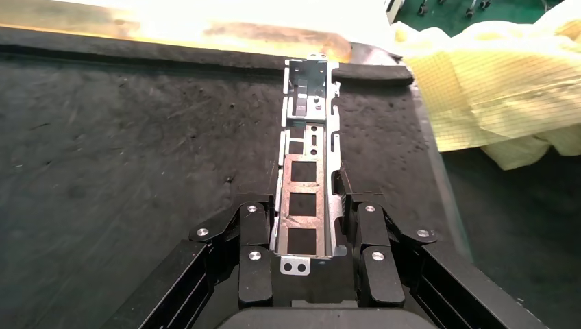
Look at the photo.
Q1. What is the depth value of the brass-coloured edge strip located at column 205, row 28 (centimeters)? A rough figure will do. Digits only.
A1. 29

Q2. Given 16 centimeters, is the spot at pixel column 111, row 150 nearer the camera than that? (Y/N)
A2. N

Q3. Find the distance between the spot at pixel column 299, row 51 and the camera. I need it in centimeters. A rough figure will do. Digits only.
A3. 30

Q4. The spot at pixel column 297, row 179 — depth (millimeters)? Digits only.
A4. 156

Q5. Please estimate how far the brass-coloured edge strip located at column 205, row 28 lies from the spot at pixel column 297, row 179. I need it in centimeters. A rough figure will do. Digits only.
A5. 22

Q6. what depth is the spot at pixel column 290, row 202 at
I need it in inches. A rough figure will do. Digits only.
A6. 6

